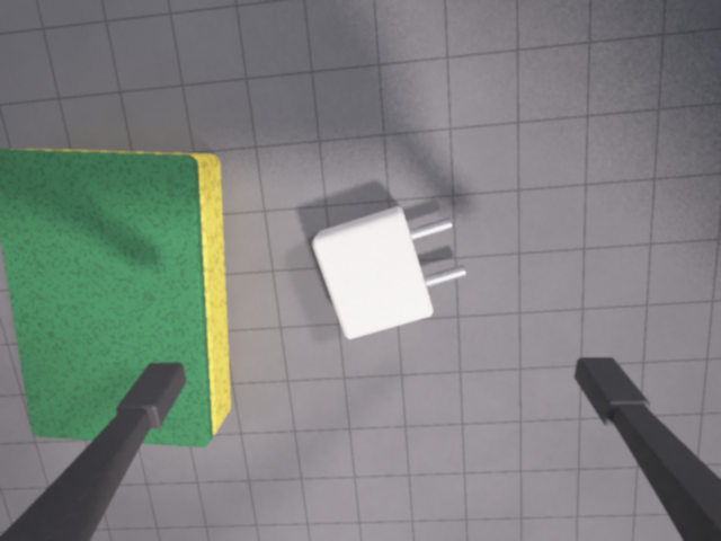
Query: how far is it the spot at pixel column 367, row 379 to the charger located at column 379, row 271
Result: roughly 2 inches
Query: the depth at the sponge located at column 115, row 285?
Result: roughly 7 inches
Query: Based on this photo, what's the distance between the spot at pixel column 374, row 454 and the sponge located at column 115, row 285?
Result: roughly 5 inches
Query: how far behind the charger located at column 379, row 271, depth-wise, is the spot at pixel column 465, row 513?
Result: roughly 2 inches
